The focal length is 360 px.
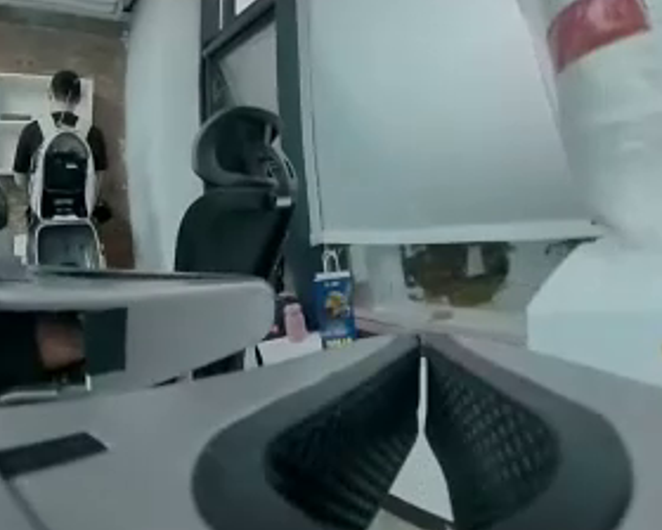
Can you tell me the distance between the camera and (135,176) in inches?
98.20

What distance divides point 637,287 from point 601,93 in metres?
0.181

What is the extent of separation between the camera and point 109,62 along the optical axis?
2469mm

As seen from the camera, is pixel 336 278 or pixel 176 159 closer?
pixel 336 278

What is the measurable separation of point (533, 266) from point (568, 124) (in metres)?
0.691

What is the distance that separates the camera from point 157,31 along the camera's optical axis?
184.4 cm

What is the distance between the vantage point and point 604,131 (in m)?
0.253

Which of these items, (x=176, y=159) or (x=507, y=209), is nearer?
(x=507, y=209)

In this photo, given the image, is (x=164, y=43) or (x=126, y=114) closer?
(x=164, y=43)

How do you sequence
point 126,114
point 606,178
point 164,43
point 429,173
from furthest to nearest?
point 126,114 > point 164,43 > point 429,173 > point 606,178

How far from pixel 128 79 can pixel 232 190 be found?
8.423 ft

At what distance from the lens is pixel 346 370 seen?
9.4 cm

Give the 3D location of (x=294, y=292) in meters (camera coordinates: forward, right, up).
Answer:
(1.611, -0.157, -0.118)

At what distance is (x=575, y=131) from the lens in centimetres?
29.5

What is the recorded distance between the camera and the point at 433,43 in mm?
916

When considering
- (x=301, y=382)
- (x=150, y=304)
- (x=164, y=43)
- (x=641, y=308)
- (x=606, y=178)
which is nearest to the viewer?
(x=301, y=382)

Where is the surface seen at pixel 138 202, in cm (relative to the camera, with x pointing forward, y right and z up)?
(250.9, -139.0, 38.1)

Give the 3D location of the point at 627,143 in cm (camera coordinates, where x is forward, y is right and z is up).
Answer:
(23.5, 26.2, 9.4)

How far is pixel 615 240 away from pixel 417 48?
3.072 ft

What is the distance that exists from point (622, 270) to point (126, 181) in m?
3.187

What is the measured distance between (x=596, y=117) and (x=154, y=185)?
230.0cm

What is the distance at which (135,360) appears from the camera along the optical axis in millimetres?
115

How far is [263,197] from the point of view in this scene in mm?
775
